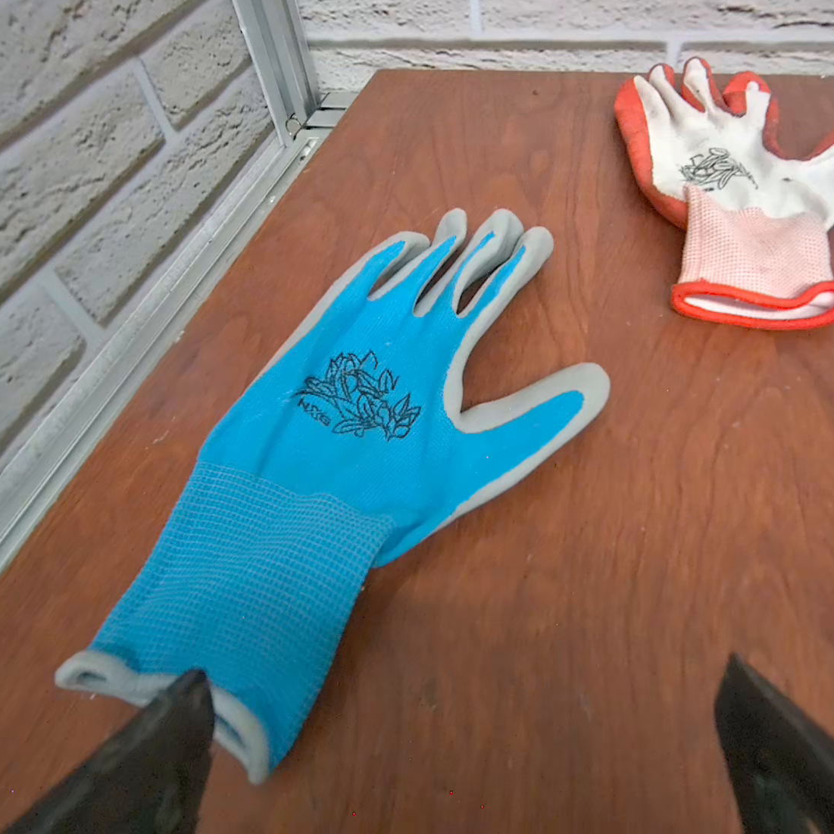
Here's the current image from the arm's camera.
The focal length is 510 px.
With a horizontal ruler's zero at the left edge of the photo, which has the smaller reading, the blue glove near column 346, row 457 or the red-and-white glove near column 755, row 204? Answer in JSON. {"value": "the blue glove"}
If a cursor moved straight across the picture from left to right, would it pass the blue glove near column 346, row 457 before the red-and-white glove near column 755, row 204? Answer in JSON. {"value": "yes"}
